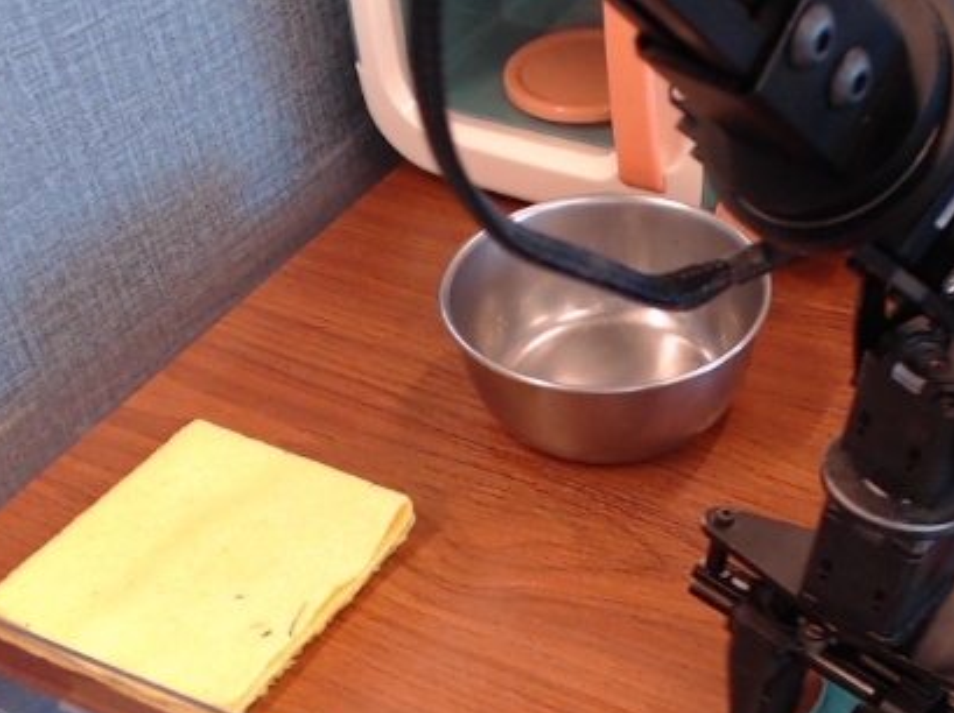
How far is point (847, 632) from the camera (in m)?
0.369
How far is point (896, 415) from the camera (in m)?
0.330
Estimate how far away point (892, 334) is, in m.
0.330
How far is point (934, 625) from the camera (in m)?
0.376
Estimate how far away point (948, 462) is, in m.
0.328
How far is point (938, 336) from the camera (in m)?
0.333
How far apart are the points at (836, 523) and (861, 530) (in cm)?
0.7
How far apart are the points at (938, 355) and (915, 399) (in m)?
0.013
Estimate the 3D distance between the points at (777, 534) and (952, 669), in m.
0.063
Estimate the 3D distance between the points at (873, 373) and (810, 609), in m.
0.073
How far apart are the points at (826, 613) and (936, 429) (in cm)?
7.0
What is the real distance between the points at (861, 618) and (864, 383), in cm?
6.6
